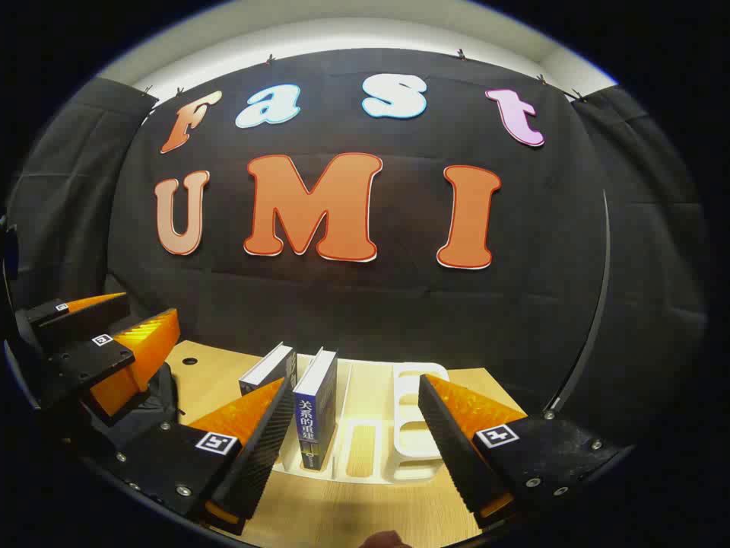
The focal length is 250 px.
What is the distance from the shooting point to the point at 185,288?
0.667 metres

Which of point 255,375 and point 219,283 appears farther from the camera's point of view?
point 219,283

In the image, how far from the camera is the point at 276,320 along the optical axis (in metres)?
0.679

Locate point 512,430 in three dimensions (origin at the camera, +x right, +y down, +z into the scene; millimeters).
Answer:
(62, 71, 66)

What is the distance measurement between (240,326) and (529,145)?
1.136 m

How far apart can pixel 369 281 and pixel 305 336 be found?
27.5 cm

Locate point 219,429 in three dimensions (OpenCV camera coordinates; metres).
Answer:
(-0.064, 0.080, 0.074)

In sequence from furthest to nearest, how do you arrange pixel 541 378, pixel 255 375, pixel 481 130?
1. pixel 541 378
2. pixel 481 130
3. pixel 255 375

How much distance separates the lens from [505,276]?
0.611 metres

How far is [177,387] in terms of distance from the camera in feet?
1.439

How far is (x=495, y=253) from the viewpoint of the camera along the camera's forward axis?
598 mm

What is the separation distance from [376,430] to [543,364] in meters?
0.693

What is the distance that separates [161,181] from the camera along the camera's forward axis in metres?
0.588

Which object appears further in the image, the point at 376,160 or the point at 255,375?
the point at 376,160

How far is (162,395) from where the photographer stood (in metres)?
0.354

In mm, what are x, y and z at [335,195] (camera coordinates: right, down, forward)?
(-70, -223, 578)

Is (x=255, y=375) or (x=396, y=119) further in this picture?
(x=396, y=119)

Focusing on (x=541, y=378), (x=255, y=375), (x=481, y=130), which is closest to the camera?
(x=255, y=375)

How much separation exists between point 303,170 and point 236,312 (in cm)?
51.9

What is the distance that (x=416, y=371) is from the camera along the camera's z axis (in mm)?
419

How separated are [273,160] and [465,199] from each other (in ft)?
1.729

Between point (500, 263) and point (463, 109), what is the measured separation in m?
0.531

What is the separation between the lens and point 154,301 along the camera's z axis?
0.677 m
